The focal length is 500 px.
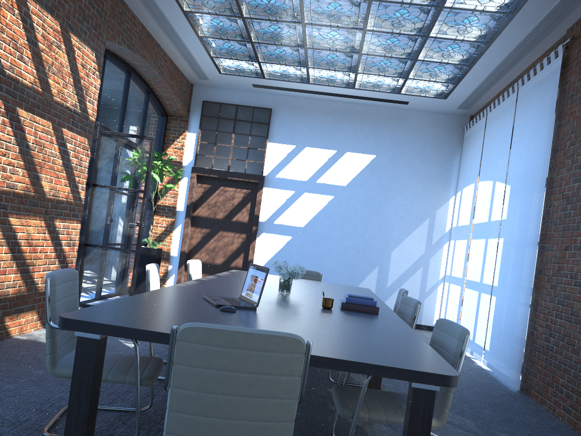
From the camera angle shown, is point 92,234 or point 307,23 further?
point 92,234

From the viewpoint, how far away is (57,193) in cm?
532

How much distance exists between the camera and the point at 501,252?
644 cm

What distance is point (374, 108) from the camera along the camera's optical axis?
936 cm

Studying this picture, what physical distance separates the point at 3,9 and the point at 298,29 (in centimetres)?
352

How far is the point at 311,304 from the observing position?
4.00 metres

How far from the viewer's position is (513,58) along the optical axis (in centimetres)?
645

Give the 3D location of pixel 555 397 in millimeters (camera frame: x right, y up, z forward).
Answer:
(2481, -1492, 4703)

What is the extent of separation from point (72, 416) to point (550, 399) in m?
4.34

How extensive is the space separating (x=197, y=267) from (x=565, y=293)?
388 cm

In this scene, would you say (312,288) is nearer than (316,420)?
No

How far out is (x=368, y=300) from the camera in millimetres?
3899

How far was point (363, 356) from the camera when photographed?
7.45 feet

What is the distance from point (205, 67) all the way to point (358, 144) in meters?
3.06

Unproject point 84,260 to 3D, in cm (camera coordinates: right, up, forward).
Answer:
(-287, -32, 699)

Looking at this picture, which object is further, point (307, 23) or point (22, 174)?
point (307, 23)

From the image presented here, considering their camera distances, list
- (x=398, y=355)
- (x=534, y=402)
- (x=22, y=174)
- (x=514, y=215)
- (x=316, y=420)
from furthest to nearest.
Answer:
(x=514, y=215) > (x=534, y=402) > (x=22, y=174) > (x=316, y=420) > (x=398, y=355)

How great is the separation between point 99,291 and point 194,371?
552 centimetres

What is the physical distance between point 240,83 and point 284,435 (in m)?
8.00

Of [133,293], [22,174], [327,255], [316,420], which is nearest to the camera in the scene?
[316,420]

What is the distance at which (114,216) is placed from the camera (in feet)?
22.9

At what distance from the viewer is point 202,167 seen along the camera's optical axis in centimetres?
951

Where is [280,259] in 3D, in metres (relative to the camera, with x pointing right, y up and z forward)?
(-0.19, -0.39, 9.43)
